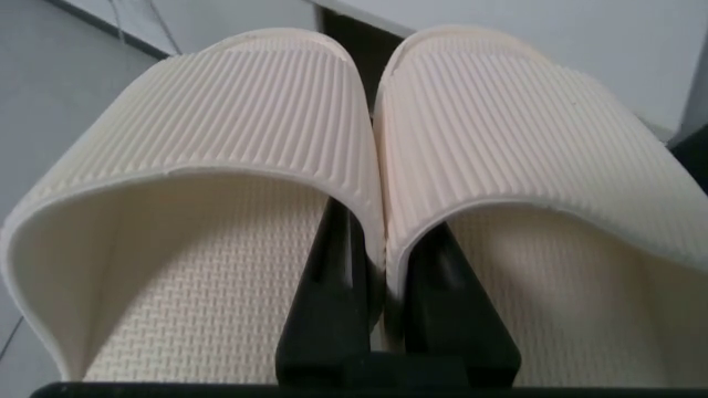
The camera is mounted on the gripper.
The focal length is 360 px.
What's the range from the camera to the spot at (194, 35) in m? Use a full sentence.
Along the camera's viewing axis, the spot at (194, 35) is 0.717 m out.
